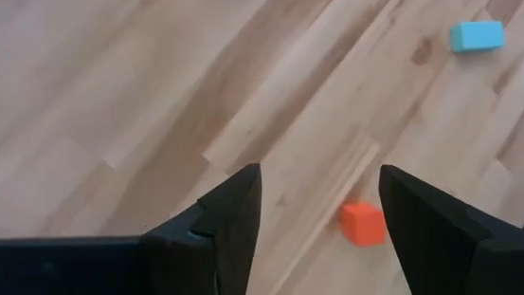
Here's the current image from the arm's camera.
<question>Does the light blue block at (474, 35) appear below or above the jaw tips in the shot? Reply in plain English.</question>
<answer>The light blue block at (474, 35) appears above the jaw tips in the shot.</answer>
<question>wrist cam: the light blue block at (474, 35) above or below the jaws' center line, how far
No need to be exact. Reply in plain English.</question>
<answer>In the wrist camera image, the vertical offset of the light blue block at (474, 35) from the gripper's pointing line is 4 cm up.</answer>
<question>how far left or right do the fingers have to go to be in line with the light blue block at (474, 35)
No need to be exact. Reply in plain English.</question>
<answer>To be in line with the light blue block at (474, 35), the fingertips should slide 17 cm right.</answer>
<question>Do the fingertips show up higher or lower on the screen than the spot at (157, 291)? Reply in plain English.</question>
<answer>The fingertips are higher in the photo.</answer>
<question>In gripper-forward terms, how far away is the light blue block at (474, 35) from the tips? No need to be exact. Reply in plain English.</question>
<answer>Measured along the approach axis, the fingertips are short of the light blue block at (474, 35) by 24 cm.</answer>
